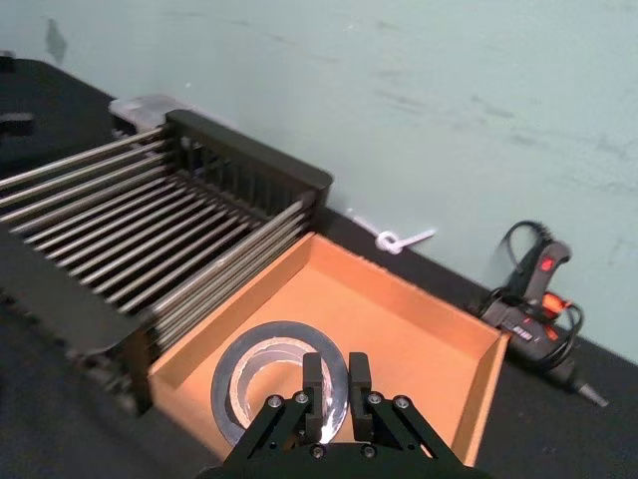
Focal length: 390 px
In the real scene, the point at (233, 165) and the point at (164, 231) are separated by 10.4 cm, point to point.
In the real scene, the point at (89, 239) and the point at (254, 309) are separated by 17.7 cm, point to point.
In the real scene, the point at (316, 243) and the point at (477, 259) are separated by 17.5 cm, point to point.
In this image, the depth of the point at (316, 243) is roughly 39.4 cm.
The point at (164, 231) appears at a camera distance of 41.0 cm.
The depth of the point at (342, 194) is 48.5 cm.
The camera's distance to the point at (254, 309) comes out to 34.6 cm.
